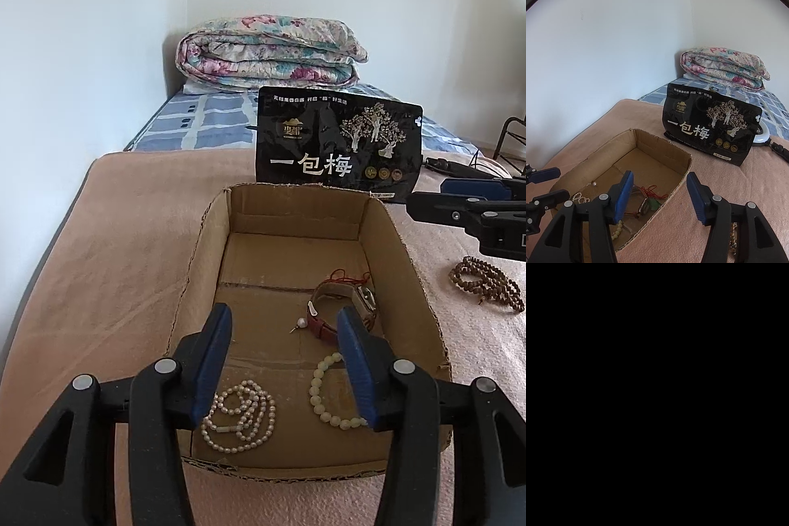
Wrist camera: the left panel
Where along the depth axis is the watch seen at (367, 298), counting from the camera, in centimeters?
approximately 23.8 centimeters
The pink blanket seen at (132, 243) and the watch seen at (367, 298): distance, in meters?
approximately 0.262 meters
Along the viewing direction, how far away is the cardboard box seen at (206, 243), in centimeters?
approximately 24.7 centimeters
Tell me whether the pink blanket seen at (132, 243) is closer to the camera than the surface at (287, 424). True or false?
false
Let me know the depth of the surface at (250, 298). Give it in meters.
approximately 0.263 meters
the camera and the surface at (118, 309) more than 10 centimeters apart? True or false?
true
